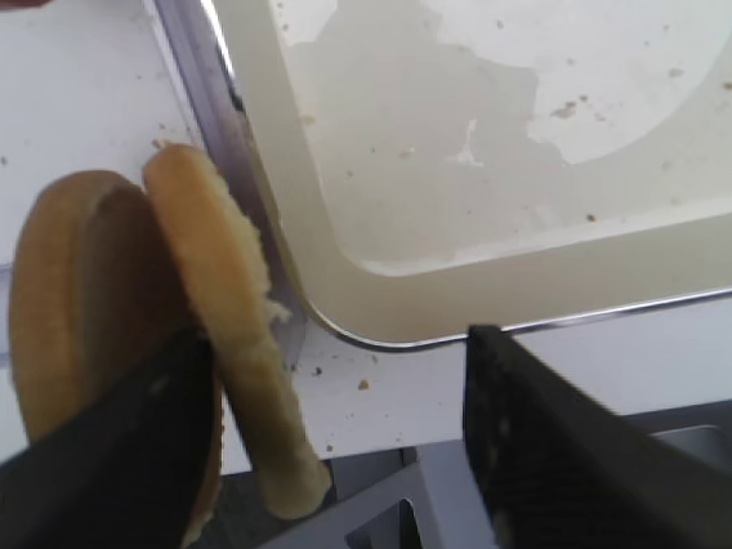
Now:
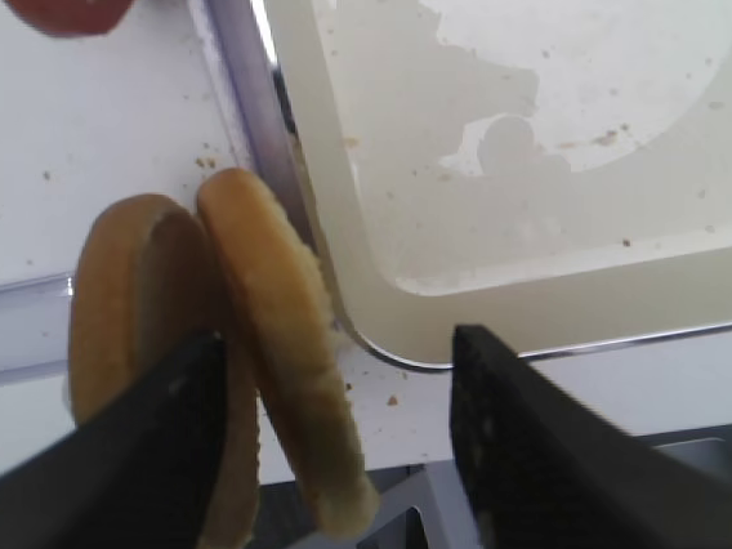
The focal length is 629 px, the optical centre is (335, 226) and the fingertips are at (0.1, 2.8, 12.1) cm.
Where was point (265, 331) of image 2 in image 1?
[199, 303]
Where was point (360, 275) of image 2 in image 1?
[321, 255]
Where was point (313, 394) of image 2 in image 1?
[247, 366]
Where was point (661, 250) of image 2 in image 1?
[631, 225]
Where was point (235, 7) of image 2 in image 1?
out of view
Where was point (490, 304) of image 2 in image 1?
[462, 283]
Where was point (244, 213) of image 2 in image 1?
[182, 185]
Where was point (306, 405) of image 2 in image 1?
[239, 376]
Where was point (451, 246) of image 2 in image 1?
[417, 225]
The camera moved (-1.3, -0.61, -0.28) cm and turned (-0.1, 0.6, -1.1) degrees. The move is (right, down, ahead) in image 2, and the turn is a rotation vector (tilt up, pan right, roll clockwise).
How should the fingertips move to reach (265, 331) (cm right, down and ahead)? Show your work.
In image 1: (199, 303)
Lens distortion: small
With the camera's turn undone = (199, 303) rotated by (0.1, -0.6, 1.1) degrees = (191, 299)
Disparity in x = 191 − 265 = -74 px
Pixels from centre = 191 − 335 = -144 px
Depth = (focal length × move right − pixels from centre × move ahead) / disparity = (629 × (-1.3) − (-144) × (-0.28)) / (-74) = (-817.7 − 40.32) / (-74) = -858.02 / (-74) = 11.6 cm
Right of the camera = (x − centre x) × depth / focal length = (265 − 335) × 11.6 / 629 = -1.3 cm
Down from the camera = (y − centre y) × depth / focal length = (331 − 226) × 11.6 / 629 = 1.9 cm
From the fingertips = (right, down, depth) − fingertips = (-1.3, 1.9, 11.6) − (0.1, 2.8, 12.1) = (-1.4, -0.9, -0.5) cm
Between the fingers? yes
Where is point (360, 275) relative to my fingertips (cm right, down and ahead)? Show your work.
In image 1: (321, 255)
Lens distortion: small
With the camera's turn undone = (321, 255) rotated by (0.1, -0.6, 1.1) degrees = (314, 254)
Disparity in x = 314 − 360 = -46 px
Pixels from centre = 314 − 335 = -21 px
Depth = (focal length × move right − pixels from centre × move ahead) / disparity = (629 × (-1.3) − (-21) × (-0.28)) / (-46) = (-817.7 − 5.88) / (-46) = -823.58 / (-46) = 17.9 cm
Right of the camera = (x − centre x) × depth / focal length = (360 − 335) × 17.9 / 629 = 0.7 cm
Down from the camera = (y − centre y) × depth / focal length = (275 − 226) × 17.9 / 629 = 1.4 cm
From the fingertips = (right, down, depth) − fingertips = (0.7, 1.4, 17.9) − (0.1, 2.8, 12.1) = (0.6, -1.4, 5.8) cm
Between the fingers? no
